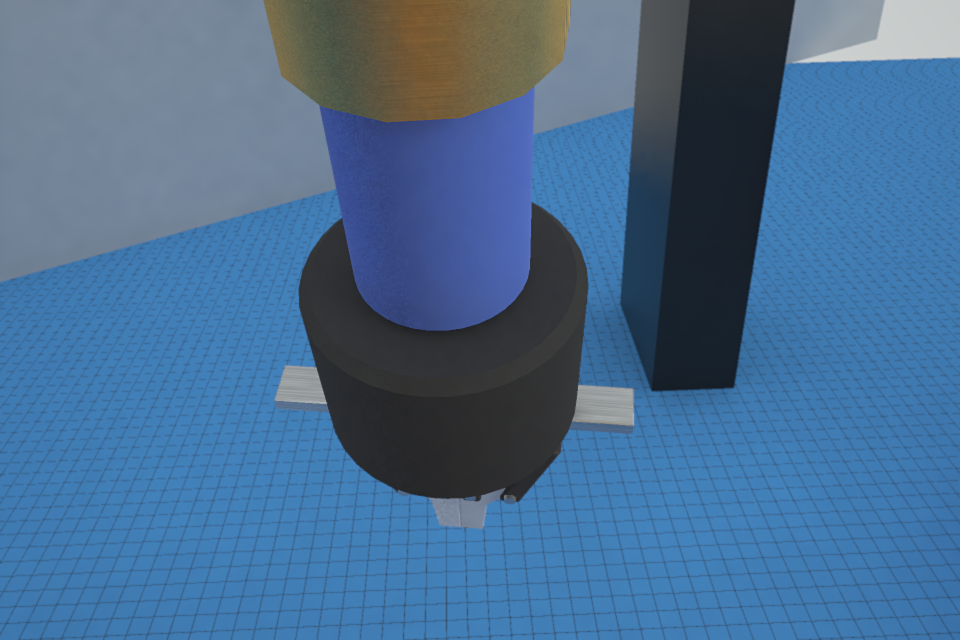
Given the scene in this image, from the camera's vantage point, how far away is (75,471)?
1690mm

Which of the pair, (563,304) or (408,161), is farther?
(563,304)

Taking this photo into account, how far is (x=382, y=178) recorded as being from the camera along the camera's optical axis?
0.19 m

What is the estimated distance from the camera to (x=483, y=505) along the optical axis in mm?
332

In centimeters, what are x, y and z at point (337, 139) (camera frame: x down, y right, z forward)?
(-4.0, -3.2, 19.0)

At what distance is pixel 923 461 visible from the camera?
1657 millimetres

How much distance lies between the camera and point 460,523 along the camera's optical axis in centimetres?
34.7

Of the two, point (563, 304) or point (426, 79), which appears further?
point (563, 304)

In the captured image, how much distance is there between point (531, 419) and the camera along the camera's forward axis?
24.3 cm

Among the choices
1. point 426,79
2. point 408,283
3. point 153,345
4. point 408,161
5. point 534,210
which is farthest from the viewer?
point 153,345

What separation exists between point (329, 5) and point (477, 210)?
0.06 metres

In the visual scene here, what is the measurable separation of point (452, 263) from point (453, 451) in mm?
61

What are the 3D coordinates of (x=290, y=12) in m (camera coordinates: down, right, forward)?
(-0.057, -0.035, 0.158)

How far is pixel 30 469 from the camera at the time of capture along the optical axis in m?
1.70

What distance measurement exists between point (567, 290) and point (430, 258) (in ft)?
0.16

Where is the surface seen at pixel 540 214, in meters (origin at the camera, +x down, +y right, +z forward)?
(-0.032, 0.018, 0.258)

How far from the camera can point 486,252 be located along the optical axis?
0.687ft

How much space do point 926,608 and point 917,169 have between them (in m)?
2.03

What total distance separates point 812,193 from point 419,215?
9.337 ft

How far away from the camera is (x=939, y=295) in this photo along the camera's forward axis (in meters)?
2.21

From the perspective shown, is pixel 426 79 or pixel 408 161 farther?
pixel 408 161

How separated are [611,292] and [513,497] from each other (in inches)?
77.64

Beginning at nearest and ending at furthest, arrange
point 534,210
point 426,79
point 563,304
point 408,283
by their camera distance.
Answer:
point 426,79 < point 408,283 < point 563,304 < point 534,210
